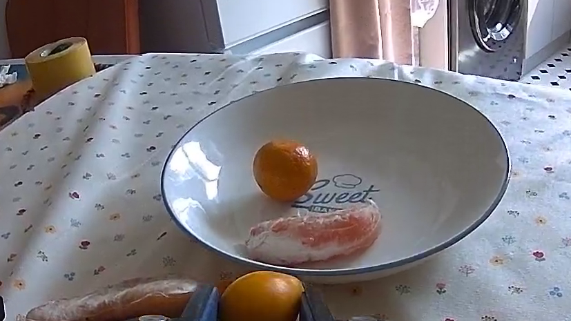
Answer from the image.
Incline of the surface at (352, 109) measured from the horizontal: 36°
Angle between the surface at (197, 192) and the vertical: 45°
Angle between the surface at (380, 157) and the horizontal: 13°
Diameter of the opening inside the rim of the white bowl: 0.19m
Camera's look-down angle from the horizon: 32°
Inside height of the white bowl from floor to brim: 0.03m
